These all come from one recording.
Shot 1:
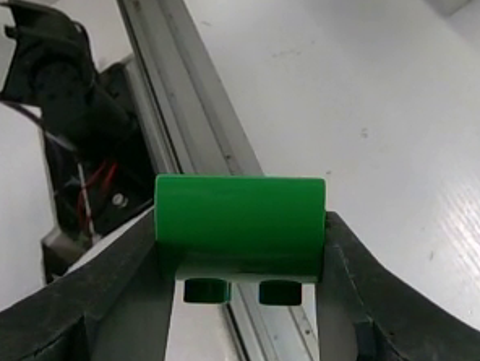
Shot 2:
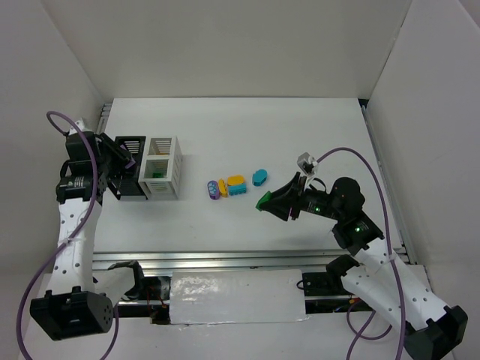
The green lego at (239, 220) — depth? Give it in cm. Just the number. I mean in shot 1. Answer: 13
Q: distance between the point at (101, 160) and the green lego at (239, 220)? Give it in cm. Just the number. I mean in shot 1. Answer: 47
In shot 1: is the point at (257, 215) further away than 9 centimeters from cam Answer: yes
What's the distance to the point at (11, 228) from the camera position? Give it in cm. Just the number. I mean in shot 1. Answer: 62
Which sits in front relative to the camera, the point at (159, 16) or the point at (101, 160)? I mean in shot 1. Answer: point at (101, 160)
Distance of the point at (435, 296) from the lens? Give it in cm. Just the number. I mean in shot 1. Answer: 38
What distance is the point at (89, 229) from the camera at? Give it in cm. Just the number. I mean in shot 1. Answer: 56
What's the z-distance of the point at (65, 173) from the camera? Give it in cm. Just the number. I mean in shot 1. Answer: 62
